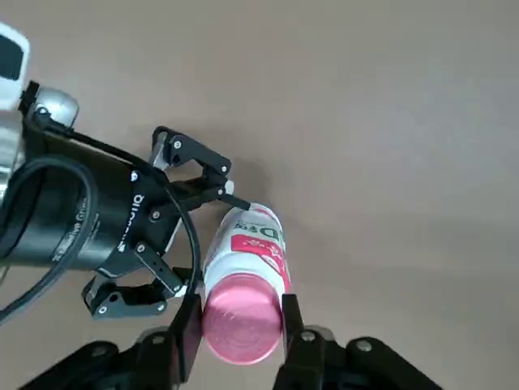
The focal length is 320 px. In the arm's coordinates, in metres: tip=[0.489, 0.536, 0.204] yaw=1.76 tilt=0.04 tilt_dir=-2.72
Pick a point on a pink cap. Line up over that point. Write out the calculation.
Pink cap: pixel (241, 317)
Spot straight below the gripper: (243, 306)
Error right in the image ≈ -0.001 m
Error up in the image ≈ -0.003 m
Image right, in the arm's axes = (cos(yaw), sin(yaw)) = (cos(1.76), sin(1.76)) = (-0.188, 0.982)
Image up, in the arm's axes = (-sin(yaw), cos(yaw)) = (-0.982, -0.188)
Move = error right × image right + error up × image up = -0.001 × (-0.188, 0.982) + (-0.003) × (-0.982, -0.188) = (0.003, 0.000) m
Goal = tip + move = (0.489, 0.536) + (0.003, 0.000) = (0.492, 0.536) m
Length of the move = √(0.003² + 0.000²) = 0.003 m
Lined up before the move (within 0.02 m)? 0.003 < 0.02, so yes
